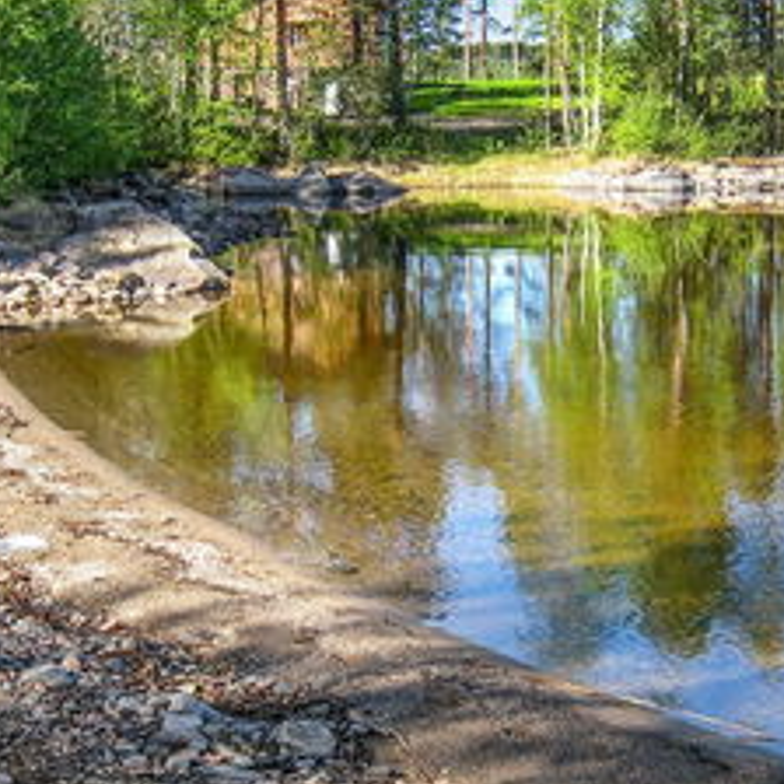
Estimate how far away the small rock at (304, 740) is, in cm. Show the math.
Edge pixels: (273, 737), (337, 737)
True span ≈ 29.5 cm
Span in pixels = 337 − 273 = 64 px
Focal length ≈ 1570 px
Depth = focal length × true span / span in pixels = 1570 × 29.5 / 64 = 723.7 cm
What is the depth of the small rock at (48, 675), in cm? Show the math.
Edge pixels: (20, 674), (77, 676)
True span ≈ 27.6 cm
Span in pixels = √((77 − 20)² + (676 − 674)²) = 57 px
Depth = focal length × true span / span in pixels = 1570 × 27.6 / 57 = 760.2 cm
